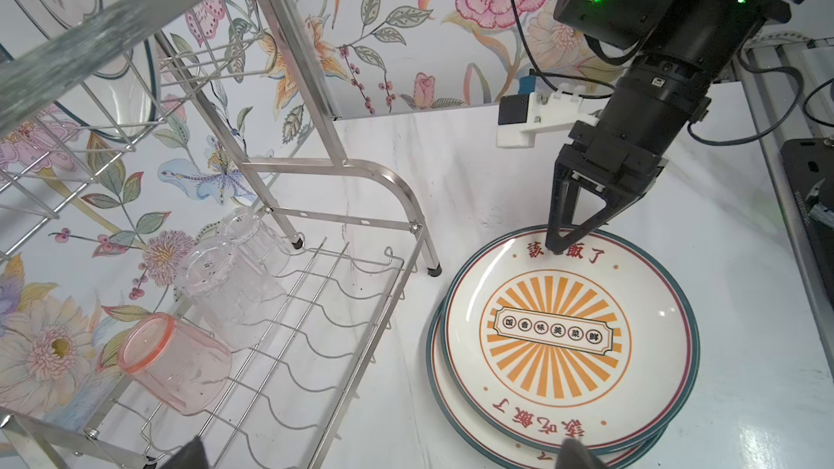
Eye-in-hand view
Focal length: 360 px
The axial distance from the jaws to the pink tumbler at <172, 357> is 18.8cm.
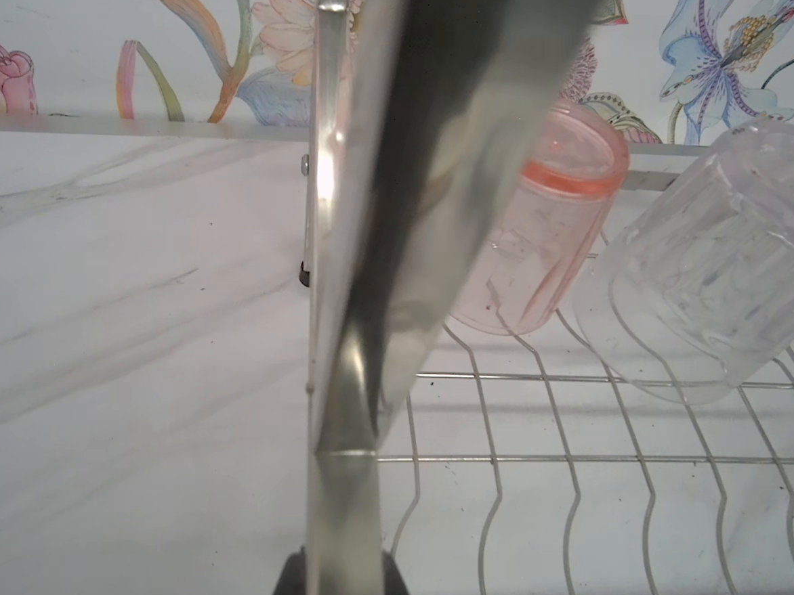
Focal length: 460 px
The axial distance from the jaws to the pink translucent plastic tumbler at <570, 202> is 10.9cm.
